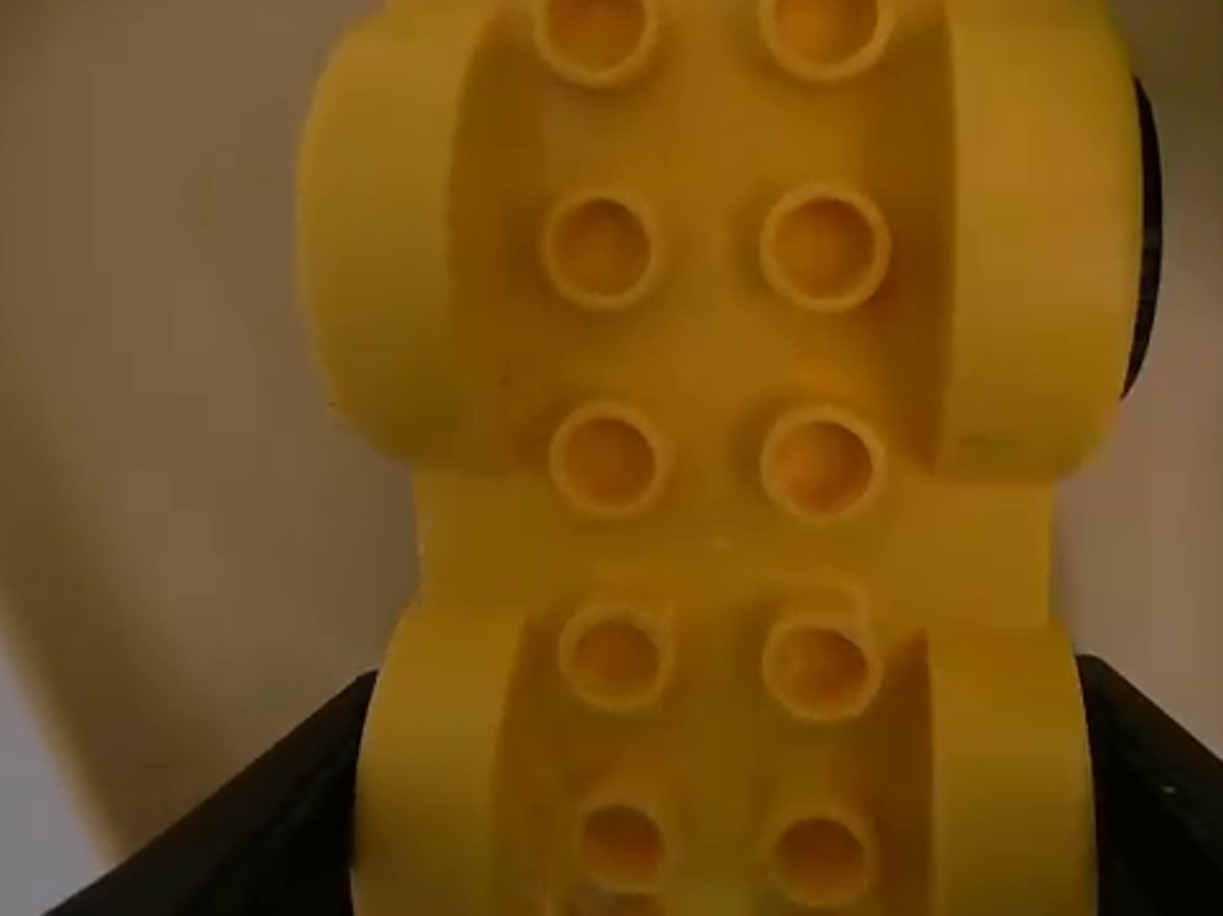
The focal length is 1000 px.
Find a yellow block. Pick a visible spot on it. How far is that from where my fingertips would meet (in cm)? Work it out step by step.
Where the fingertips would meet: pixel (728, 721), depth: about 9.5 cm
Yellow block: pixel (720, 235), depth: about 7.2 cm
Forward = object depth - fingertip depth = 7.2 - 9.5 = -2.3 cm
Right of the fingertips: about -0.1 cm
Down from the fingertips: about -4.3 cm
Total distance = sqrt(forward^2 + right^2 + down^2) = sqrt((-2.3)^2 + (-0.1)^2 + (-4.3)^2) = 4.9 cm
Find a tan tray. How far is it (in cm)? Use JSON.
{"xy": [118, 19], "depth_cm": 9.7}
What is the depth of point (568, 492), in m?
0.074
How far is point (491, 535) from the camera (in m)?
0.078
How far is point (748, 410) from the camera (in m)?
0.074
